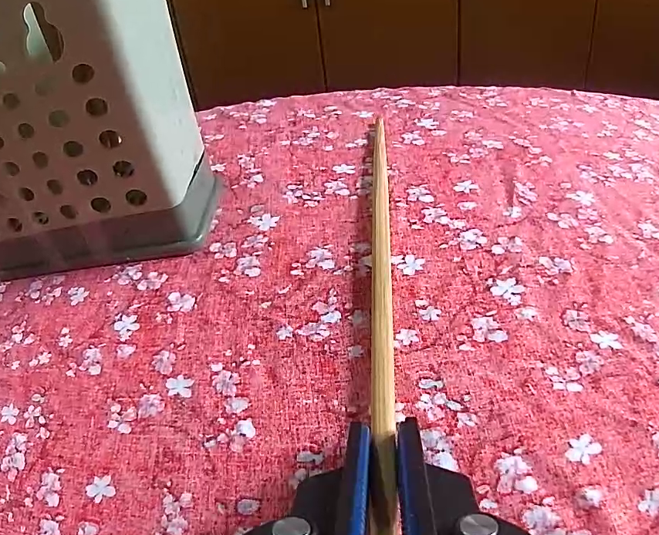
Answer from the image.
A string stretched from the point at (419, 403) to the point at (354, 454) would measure 4.0 centimetres.
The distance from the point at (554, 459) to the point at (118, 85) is 18.2 centimetres.
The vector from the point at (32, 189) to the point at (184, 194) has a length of 7.1 centimetres.
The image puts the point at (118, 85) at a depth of 14.6 centimetres.
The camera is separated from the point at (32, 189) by 17.6 centimetres.
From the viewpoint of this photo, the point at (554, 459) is 11.3 centimetres away.
